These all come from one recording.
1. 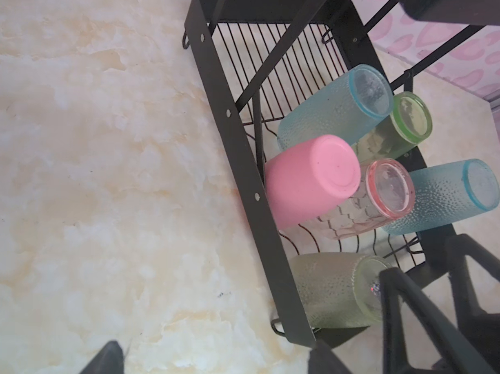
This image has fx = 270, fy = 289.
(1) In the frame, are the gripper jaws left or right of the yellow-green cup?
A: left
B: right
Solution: A
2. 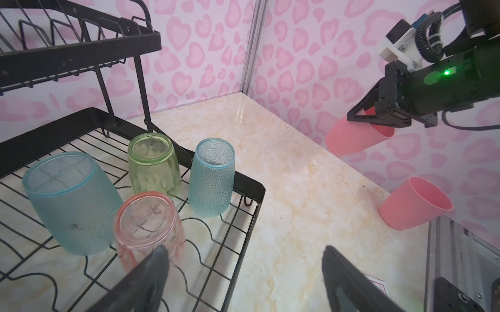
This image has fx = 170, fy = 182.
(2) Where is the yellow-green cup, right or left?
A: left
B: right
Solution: A
